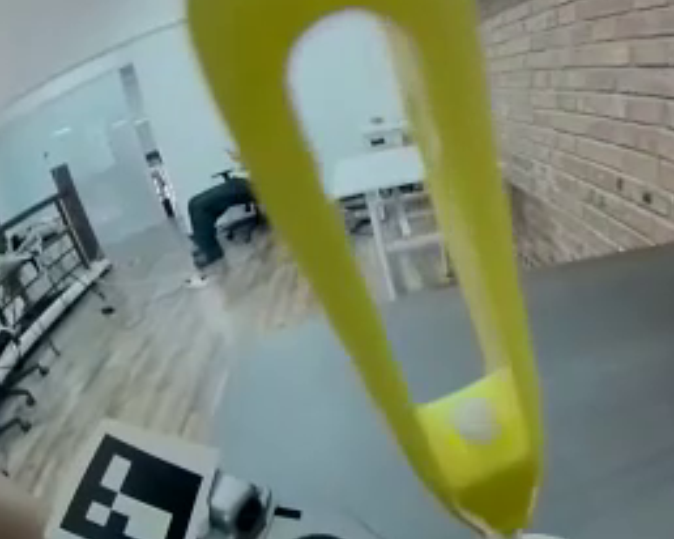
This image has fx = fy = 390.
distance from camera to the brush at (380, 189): 126.3 centimetres
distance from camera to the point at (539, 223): 123.8 centimetres
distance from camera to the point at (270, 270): 296.6 centimetres
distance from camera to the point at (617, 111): 70.2 centimetres
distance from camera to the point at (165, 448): 19.9 centimetres
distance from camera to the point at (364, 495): 30.9 centimetres
